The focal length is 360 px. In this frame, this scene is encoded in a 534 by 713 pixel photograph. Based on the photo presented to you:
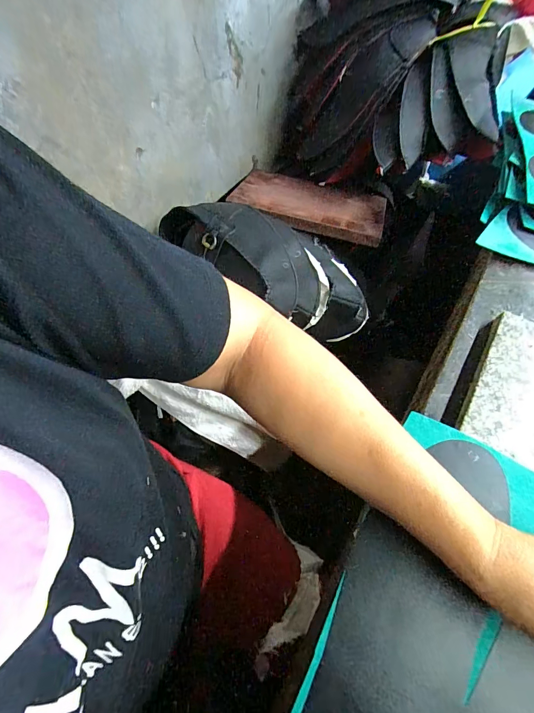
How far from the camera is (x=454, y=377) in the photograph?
36.9cm

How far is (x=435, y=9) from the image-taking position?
0.553 metres

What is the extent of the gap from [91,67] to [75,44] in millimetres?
25

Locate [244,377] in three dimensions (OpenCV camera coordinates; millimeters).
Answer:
(-16, 16, 264)

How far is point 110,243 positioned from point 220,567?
42.7cm

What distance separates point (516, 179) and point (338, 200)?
0.317 metres

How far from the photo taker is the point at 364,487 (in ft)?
0.816

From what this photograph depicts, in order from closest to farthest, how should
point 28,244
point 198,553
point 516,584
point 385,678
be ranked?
point 28,244 → point 516,584 → point 385,678 → point 198,553

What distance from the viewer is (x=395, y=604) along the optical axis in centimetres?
25.0

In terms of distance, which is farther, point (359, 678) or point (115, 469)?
point (359, 678)

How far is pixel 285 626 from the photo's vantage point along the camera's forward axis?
42.9 centimetres

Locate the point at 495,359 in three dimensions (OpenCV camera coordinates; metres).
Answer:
(0.227, 0.003, 0.357)

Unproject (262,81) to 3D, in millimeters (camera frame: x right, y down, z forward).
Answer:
(-9, -511, 667)

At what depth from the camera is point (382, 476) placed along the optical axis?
238mm

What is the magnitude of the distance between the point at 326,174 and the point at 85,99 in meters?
0.458

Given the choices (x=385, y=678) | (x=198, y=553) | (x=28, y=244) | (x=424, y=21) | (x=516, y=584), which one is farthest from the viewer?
(x=424, y=21)

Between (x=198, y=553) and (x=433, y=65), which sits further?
(x=433, y=65)

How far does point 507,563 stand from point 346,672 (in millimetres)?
126

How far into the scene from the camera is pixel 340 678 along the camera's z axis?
0.234m

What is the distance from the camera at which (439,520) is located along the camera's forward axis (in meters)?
0.223

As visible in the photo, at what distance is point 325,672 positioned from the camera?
23.7 centimetres

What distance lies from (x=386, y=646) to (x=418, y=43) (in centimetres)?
78.4

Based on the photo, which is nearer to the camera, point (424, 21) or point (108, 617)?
point (108, 617)
